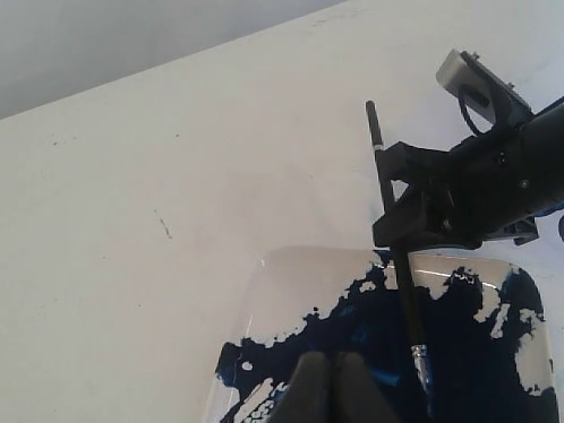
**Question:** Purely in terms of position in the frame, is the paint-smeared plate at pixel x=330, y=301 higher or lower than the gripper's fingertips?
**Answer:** higher

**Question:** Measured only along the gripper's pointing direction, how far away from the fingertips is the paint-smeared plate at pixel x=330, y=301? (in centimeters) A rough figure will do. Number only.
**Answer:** 31

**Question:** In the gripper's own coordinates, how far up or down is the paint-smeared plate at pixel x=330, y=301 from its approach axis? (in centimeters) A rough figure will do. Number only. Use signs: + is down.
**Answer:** 13

